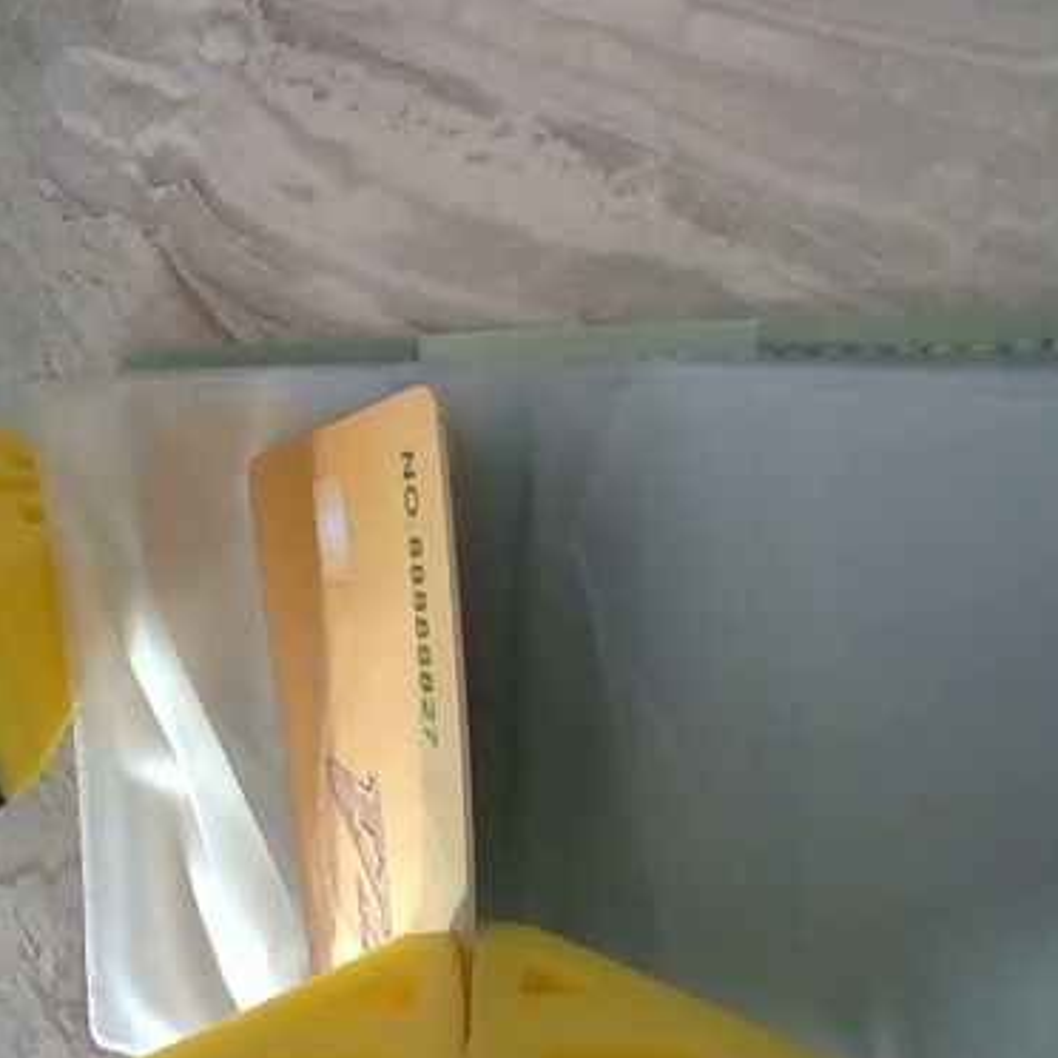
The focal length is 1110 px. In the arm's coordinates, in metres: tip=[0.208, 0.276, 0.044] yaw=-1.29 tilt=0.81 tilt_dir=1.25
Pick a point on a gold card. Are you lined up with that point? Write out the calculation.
Gold card: pixel (379, 681)
Going straight down, the gripper lands at: (630, 908)
Gap right in the picture ≈ -0.015 m
Gap up in the picture ≈ 0.025 m
Picture right, in the arm's axes = (cos(yaw), sin(yaw)) = (cos(-1.29), sin(-1.29)) = (0.277, -0.961)
Picture up, in the arm's axes = (-sin(yaw), cos(yaw)) = (0.961, 0.277)
Move = gap right * picture right + gap up * picture up = -0.015 * (0.277, -0.961) + 0.025 * (0.961, 0.277) = (0.020, 0.021) m
Target = tip + move = (0.208, 0.276) + (0.020, 0.021) = (0.228, 0.297) m
Length of the move = sqrt(0.020^2 + 0.021^2) = 0.029 m
Lined up (within 0.02 m)? 0.029 >= 0.02, so no
